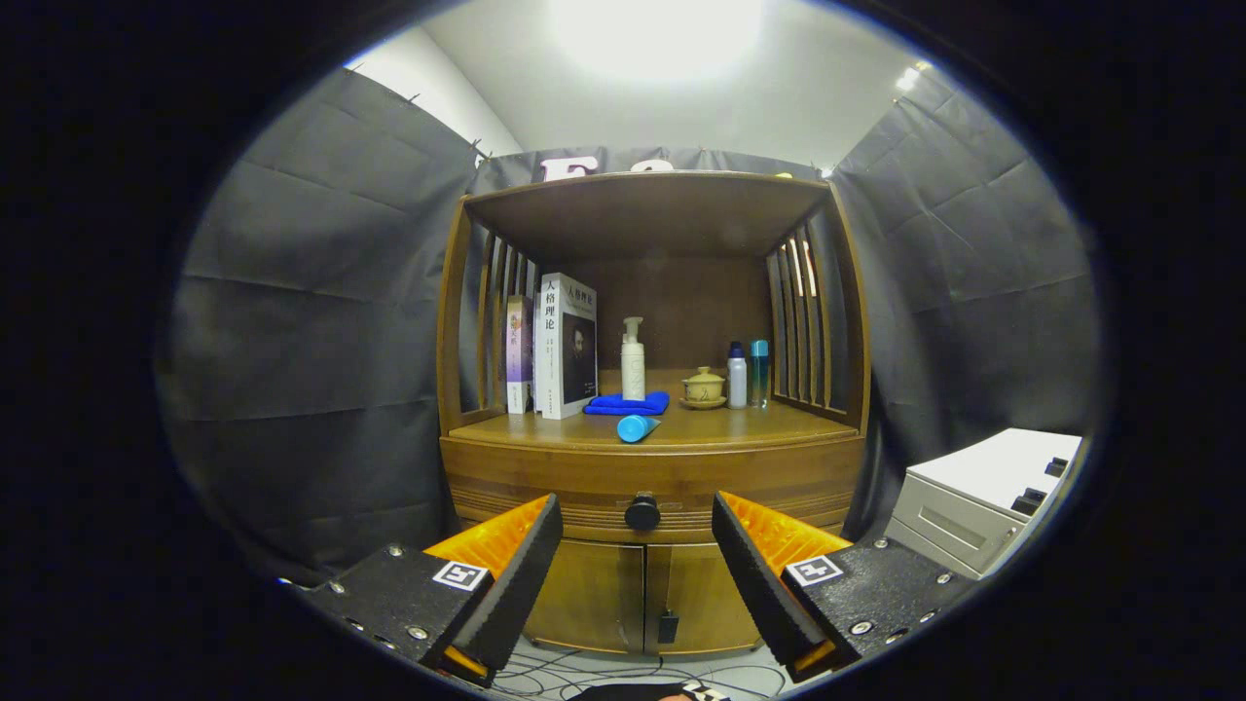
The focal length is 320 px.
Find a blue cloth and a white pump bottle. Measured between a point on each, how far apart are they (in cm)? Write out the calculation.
Blue cloth: pixel (607, 405), depth ≈ 54.8 cm
White pump bottle: pixel (634, 349), depth ≈ 59.2 cm
Gap in the image plane ≈ 12.3 cm
Depth gap = 59.2 - 54.8 = 4.4 cm
Straight-line distance = √(gap in the image plane² + depth gap²) = √(12.3² + 4.4²) = 13.1 cm
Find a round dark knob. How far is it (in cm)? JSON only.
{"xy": [642, 514], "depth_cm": 28.2}
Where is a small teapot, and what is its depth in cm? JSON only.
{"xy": [703, 386], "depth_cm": 55.5}
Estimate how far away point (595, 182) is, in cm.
36.6
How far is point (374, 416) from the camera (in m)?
0.689
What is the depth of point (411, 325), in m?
0.846
